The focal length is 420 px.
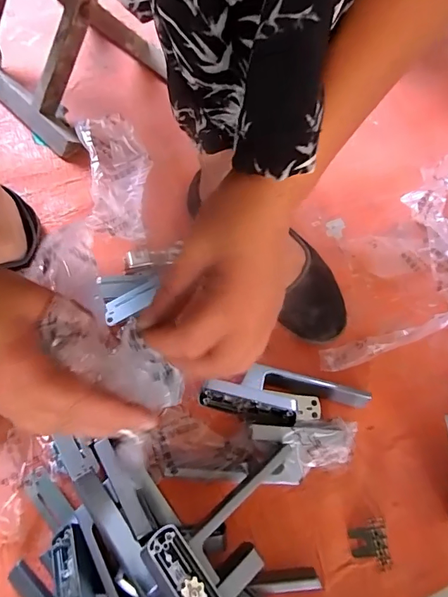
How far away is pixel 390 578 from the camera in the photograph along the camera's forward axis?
403 mm

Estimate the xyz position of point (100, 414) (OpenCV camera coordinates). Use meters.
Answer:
(-0.072, 0.067, 0.243)

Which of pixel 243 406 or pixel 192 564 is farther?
pixel 243 406

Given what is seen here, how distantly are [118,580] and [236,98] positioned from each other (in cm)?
38.7

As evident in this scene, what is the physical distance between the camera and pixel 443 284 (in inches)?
20.45

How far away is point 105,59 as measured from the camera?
66.2 cm

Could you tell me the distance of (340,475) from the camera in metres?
0.442

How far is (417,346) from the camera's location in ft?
1.679

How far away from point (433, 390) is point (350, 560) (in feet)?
0.671

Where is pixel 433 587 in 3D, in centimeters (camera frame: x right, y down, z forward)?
(19.7, 27.1, 40.0)

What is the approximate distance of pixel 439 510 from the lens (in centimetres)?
43.1

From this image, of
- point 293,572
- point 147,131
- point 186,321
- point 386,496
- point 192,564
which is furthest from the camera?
point 147,131

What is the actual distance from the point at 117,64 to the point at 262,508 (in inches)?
26.22

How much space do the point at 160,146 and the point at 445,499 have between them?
0.563 meters

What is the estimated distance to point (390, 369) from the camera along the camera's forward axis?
502 millimetres

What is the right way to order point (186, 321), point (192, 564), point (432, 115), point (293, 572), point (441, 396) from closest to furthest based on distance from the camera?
point (186, 321) → point (192, 564) → point (293, 572) → point (441, 396) → point (432, 115)

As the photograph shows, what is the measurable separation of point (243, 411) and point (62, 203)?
35.8cm

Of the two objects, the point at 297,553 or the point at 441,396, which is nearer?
the point at 297,553

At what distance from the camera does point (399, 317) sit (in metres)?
0.514

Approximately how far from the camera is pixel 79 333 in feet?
0.826

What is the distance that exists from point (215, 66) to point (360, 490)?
0.415 m

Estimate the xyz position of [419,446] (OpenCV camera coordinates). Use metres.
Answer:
(0.211, 0.160, 0.458)

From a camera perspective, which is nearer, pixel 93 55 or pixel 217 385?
pixel 217 385
